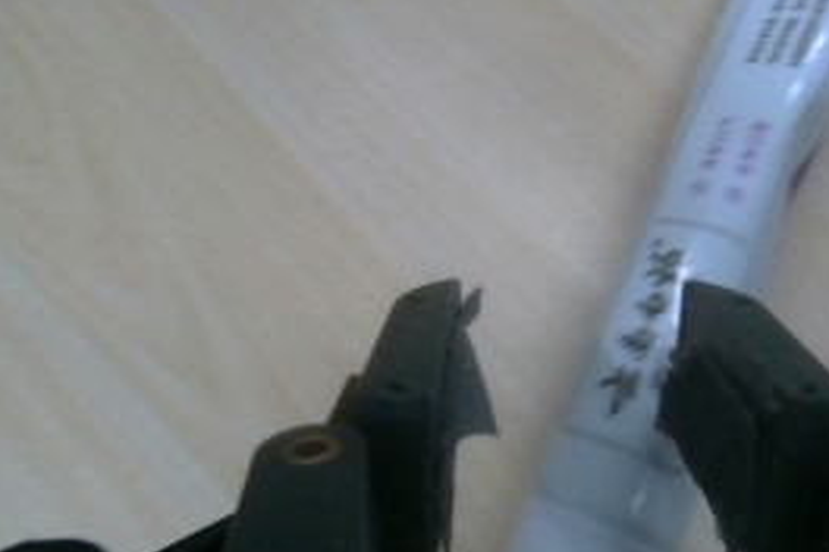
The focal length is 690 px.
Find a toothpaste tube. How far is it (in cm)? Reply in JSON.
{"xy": [604, 522], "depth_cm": 12.7}
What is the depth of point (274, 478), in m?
0.06
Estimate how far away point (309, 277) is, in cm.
16.1
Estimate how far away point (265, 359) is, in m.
0.15
